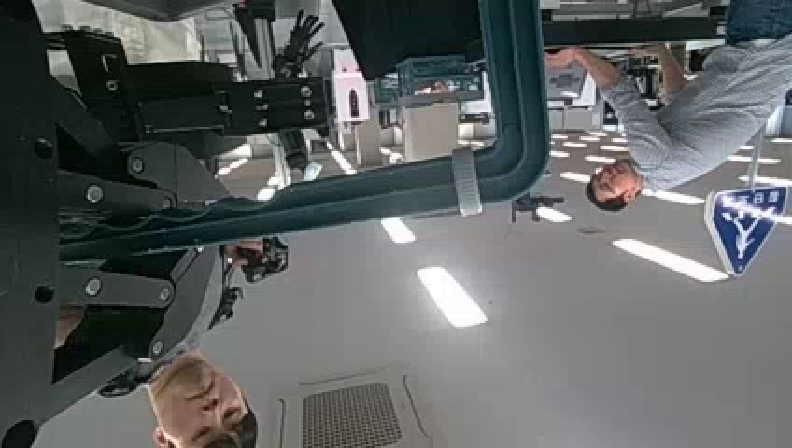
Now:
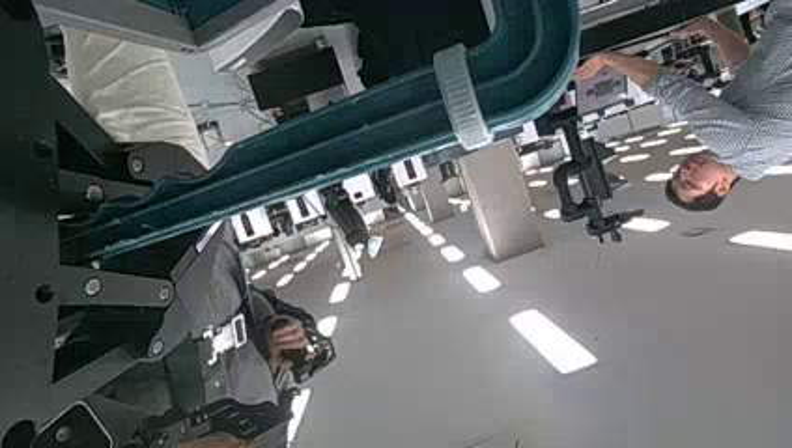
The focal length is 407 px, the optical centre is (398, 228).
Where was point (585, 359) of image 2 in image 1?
[477, 317]
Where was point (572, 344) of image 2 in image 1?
[469, 303]
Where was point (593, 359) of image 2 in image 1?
[484, 318]
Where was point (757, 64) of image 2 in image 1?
[689, 97]
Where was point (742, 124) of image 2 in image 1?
[665, 144]
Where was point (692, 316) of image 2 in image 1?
[569, 298]
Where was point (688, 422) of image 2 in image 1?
[546, 379]
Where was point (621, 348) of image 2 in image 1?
[508, 313]
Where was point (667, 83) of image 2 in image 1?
[622, 90]
